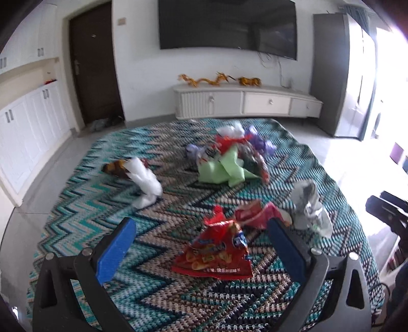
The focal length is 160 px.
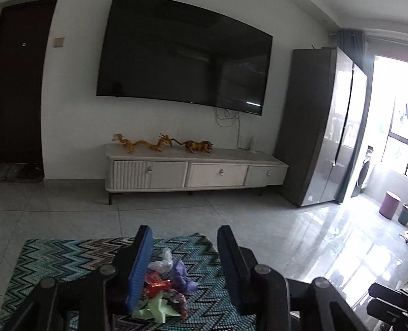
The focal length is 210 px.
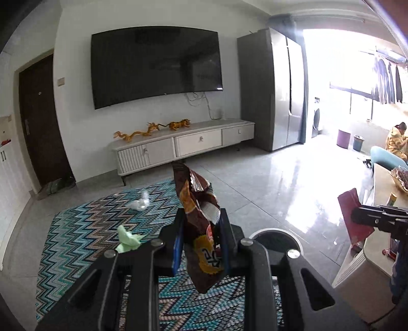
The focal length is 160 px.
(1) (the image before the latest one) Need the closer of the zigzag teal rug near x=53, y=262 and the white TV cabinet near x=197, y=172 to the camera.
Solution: The zigzag teal rug
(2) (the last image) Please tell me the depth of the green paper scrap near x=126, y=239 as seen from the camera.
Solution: 30.5 centimeters
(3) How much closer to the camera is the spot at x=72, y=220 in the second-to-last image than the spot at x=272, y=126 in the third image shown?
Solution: 66.2 centimeters
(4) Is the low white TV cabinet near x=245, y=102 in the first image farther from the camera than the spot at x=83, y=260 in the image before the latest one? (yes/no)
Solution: Yes
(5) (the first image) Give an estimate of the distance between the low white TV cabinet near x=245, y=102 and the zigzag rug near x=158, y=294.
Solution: 155.3 centimeters
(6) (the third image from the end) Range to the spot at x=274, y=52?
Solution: 122.7 centimeters
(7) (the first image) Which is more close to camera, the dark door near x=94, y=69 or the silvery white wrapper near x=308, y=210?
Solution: The silvery white wrapper
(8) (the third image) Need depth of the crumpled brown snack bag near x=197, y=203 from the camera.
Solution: 10.4 centimeters
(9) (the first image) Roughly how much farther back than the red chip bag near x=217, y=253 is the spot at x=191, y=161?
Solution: 14.9 centimeters
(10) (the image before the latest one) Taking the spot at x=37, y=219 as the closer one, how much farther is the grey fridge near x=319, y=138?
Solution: 77.4 centimeters
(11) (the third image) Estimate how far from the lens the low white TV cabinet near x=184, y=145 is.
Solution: 165.1 centimeters
